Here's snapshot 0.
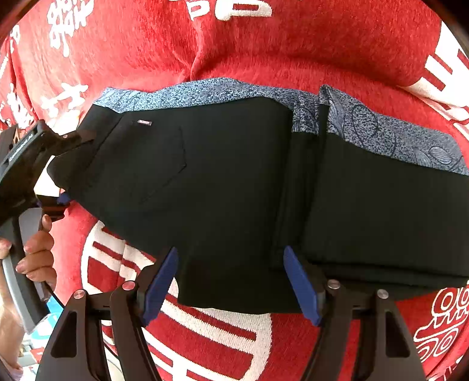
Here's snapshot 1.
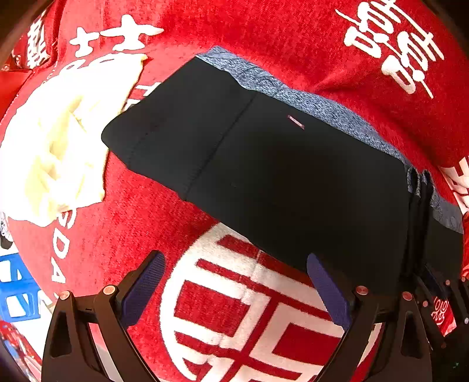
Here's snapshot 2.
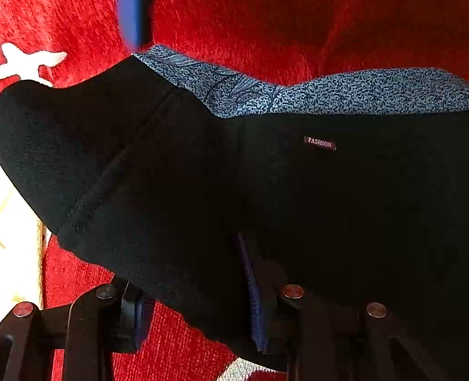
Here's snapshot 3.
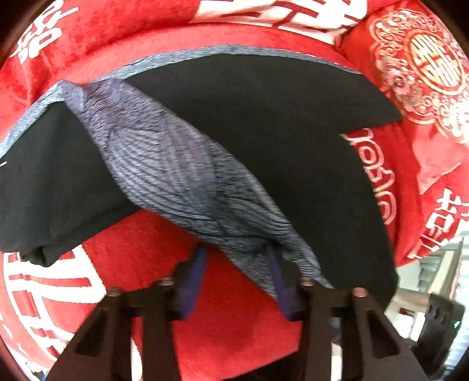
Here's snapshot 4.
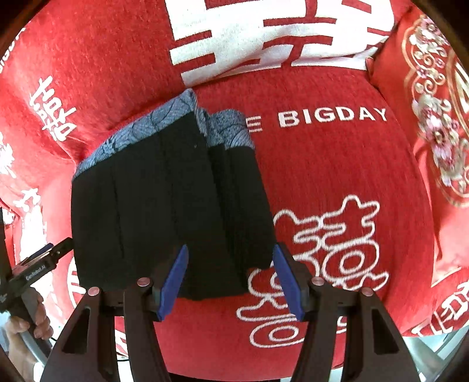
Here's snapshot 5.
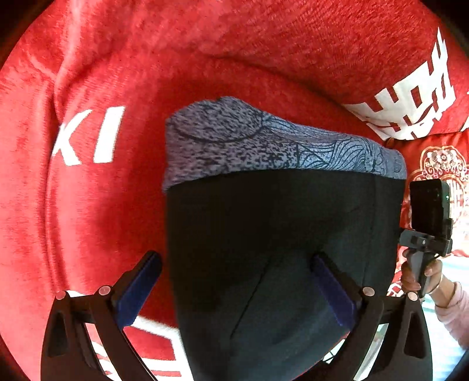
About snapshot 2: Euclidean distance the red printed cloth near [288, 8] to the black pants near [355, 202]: 18.1 centimeters
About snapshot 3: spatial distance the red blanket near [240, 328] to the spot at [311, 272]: 7.4 centimeters
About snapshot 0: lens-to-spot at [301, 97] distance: 15.5 centimeters
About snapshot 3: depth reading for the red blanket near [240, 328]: 12.1 centimeters
